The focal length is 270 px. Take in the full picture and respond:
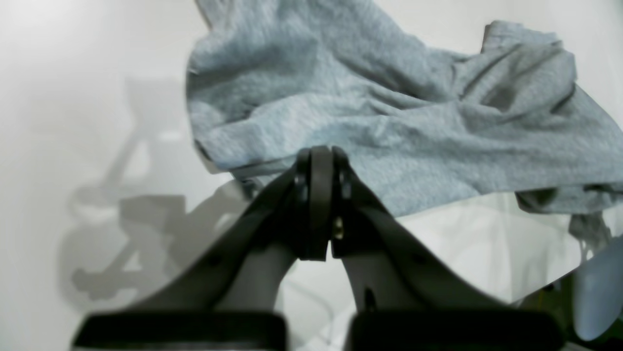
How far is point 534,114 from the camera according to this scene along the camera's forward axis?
30.4 cm

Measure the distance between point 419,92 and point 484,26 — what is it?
0.153m

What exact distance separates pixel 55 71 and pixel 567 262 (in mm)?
625

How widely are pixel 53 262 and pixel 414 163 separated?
0.317m

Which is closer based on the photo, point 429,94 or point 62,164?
point 62,164

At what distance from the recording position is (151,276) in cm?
21.5

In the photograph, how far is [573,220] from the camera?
38.7 cm

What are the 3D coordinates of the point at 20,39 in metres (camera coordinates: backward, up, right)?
(-0.179, 0.097, -0.207)

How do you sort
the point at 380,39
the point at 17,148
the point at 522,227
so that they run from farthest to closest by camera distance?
the point at 522,227 → the point at 380,39 → the point at 17,148

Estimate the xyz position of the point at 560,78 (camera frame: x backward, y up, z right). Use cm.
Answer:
(-30.0, 11.5, 28.1)

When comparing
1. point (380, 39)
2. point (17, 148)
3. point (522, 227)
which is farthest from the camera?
point (522, 227)

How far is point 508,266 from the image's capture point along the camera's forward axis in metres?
0.349

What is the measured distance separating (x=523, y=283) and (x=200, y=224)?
0.420 m

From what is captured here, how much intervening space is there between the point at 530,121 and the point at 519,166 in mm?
55

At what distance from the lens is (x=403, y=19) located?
0.297 m

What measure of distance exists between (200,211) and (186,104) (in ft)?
0.293

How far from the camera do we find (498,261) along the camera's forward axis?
0.342 meters

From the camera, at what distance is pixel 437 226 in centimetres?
31.1

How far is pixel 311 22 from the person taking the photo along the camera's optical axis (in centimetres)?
23.8

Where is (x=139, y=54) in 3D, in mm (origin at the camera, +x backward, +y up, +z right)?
(-203, 96, -137)

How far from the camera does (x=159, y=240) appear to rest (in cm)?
21.5

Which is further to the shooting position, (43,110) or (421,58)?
(421,58)
